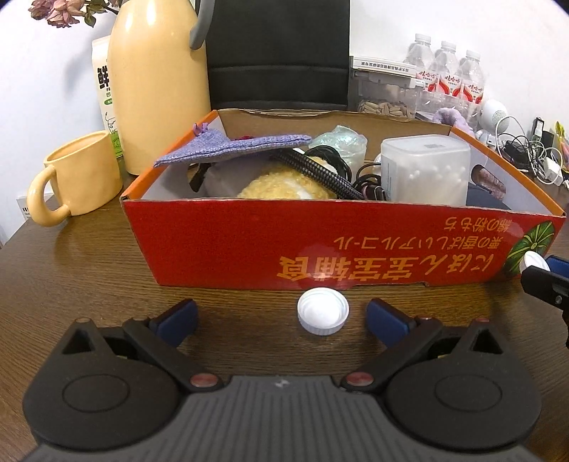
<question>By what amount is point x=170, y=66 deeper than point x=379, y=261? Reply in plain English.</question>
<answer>0.094 metres behind.</answer>
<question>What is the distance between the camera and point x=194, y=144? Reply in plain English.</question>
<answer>0.206 metres.</answer>
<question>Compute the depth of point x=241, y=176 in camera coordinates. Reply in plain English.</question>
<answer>0.195 metres or so.</answer>
